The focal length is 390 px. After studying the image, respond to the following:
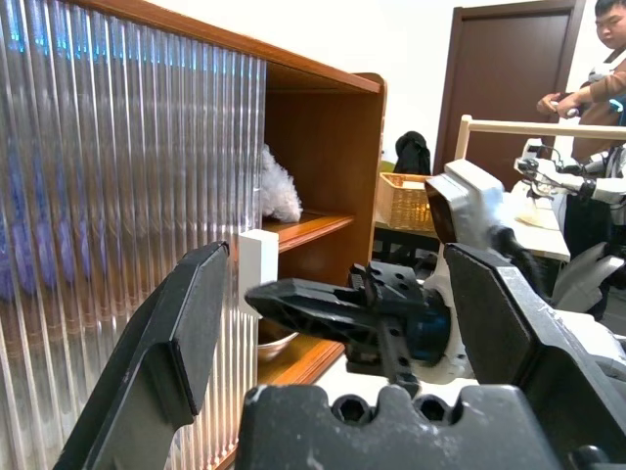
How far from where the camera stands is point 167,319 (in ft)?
0.237

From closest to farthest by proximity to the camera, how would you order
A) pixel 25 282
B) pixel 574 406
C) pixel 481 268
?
pixel 574 406 < pixel 481 268 < pixel 25 282

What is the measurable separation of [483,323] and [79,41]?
0.187 metres

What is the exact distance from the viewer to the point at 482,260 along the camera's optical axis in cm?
9.4

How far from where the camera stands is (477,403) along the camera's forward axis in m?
0.061

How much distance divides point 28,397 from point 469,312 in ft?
0.655

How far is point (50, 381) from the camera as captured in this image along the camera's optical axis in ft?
0.605

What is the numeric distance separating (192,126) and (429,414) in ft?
0.654

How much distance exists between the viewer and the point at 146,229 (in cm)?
21.2

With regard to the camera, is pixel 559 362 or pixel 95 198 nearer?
pixel 559 362

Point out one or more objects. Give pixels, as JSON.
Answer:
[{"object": "person", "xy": [596, 87]}]

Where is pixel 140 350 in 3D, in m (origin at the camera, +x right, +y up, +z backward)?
(-0.030, -0.020, -0.067)

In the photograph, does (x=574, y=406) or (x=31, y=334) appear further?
(x=31, y=334)

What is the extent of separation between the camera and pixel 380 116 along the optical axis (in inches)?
17.70

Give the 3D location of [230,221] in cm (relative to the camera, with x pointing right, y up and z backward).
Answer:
(-5.4, 1.0, -25.5)

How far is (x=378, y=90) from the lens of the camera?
435mm

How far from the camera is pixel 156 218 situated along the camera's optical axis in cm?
21.4

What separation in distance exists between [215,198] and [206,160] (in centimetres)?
2.4
